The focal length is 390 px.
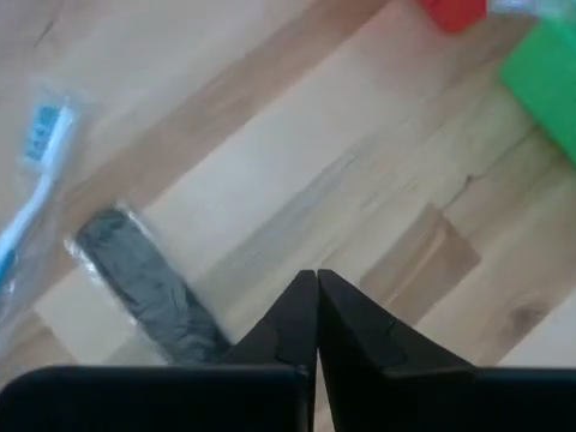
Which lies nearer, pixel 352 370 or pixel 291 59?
pixel 352 370

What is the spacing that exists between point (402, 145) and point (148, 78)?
137 mm

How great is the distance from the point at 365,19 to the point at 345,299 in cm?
17.7

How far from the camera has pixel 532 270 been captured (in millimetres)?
203

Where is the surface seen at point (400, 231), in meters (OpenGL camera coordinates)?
(0.058, -0.008, -0.202)

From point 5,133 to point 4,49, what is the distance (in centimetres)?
4.4

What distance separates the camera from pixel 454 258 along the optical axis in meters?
0.202

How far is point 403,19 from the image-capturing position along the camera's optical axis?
8.24 inches

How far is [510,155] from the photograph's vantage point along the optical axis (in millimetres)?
206

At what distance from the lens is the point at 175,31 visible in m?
0.204

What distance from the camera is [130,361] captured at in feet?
0.626

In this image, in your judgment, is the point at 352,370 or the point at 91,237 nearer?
the point at 352,370

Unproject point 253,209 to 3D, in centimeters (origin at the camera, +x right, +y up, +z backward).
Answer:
(-1.8, 0.3, -20.0)

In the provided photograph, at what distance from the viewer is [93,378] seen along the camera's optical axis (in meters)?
0.033

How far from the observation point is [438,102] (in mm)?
207

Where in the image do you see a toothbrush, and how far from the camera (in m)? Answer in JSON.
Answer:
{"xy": [3, 264], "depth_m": 0.188}

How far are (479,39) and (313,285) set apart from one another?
189 mm
